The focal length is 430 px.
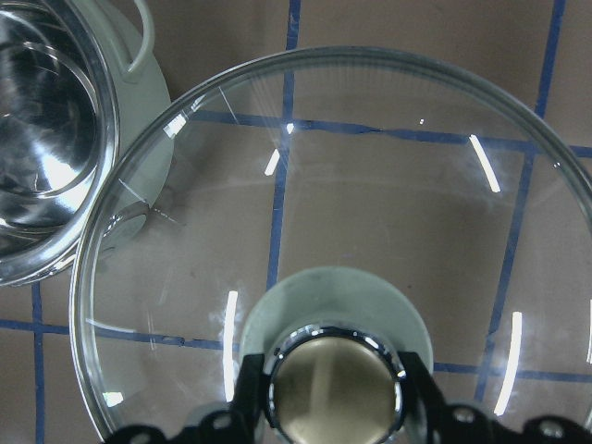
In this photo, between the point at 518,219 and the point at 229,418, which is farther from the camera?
the point at 518,219

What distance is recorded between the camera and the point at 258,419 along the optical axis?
0.128 m

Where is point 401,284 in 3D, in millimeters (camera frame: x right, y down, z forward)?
(102, 66, 434)

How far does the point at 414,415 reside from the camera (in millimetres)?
131

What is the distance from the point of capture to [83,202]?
0.300 metres

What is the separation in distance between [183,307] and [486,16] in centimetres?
38.4

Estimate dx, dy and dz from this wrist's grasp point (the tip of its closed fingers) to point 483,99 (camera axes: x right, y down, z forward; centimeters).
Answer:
(6.6, -11.1, 2.1)

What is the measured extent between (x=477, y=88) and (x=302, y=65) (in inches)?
2.97

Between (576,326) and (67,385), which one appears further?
(67,385)

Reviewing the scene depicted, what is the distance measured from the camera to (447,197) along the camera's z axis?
0.415 m

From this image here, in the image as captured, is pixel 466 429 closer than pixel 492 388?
Yes

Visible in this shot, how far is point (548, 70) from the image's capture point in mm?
391

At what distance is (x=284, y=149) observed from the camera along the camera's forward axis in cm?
40.6

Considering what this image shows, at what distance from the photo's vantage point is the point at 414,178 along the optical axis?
1.352 feet

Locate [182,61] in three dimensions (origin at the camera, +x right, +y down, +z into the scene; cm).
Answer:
(-11.1, -14.7, 39.7)

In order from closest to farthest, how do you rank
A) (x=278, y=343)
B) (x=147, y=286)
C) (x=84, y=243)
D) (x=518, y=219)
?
(x=278, y=343)
(x=84, y=243)
(x=147, y=286)
(x=518, y=219)

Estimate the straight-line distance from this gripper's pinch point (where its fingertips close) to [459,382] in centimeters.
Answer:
34.6

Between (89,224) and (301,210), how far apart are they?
0.817ft

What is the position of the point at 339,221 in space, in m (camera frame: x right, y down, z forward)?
(0.037, 0.002, 0.424)

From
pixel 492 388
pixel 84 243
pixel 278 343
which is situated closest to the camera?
pixel 278 343

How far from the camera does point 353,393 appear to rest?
132mm

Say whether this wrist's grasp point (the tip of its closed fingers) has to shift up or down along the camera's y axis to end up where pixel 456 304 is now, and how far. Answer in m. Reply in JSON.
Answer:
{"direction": "down", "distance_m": 0.028}

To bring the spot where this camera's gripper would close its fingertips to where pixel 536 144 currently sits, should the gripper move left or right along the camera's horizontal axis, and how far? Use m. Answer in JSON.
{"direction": "right", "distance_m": 0.092}

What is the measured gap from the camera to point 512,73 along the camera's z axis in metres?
0.392

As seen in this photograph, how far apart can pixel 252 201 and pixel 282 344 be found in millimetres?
291

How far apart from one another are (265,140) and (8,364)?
0.375m

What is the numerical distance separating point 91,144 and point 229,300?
0.618ft
